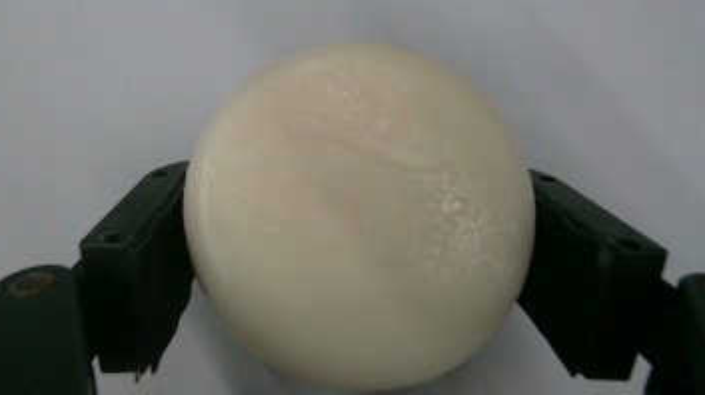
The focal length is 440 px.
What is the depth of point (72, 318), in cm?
5.7
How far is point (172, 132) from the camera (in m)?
0.12
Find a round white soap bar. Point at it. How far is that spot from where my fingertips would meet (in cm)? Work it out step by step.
Where the fingertips would meet: pixel (337, 180), depth ~ 11.2 cm
Round white soap bar: pixel (358, 210), depth ~ 6.9 cm
Ahead = object depth - fingertip depth = 6.9 - 11.2 = -4.3 cm
Right of the fingertips ~ 0.0 cm
Down from the fingertips ~ 0.2 cm
Distance = sqrt(ahead**2 + right**2 + down**2) = sqrt((-4.3)**2 + 0.0**2 + 0.2**2) = 4.3 cm
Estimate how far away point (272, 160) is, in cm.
7.2
